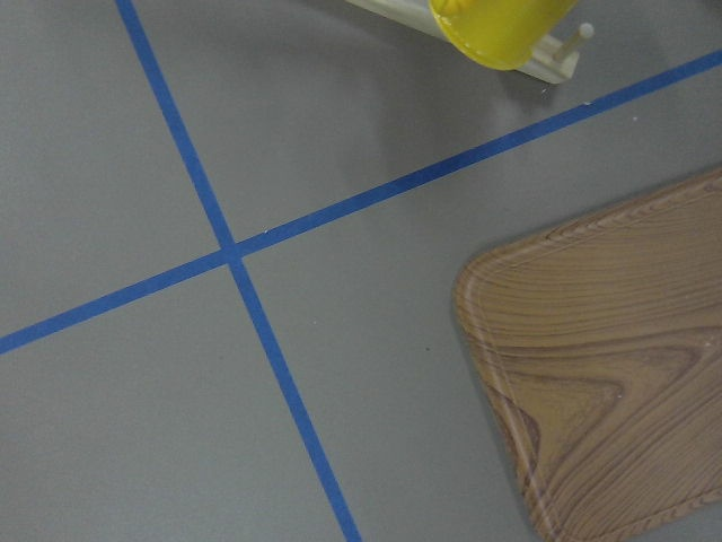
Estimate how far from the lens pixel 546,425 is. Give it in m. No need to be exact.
0.35 meters

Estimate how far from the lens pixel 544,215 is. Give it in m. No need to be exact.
0.36 meters

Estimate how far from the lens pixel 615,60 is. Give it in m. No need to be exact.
0.36 meters

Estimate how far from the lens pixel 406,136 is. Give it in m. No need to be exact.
0.35 meters

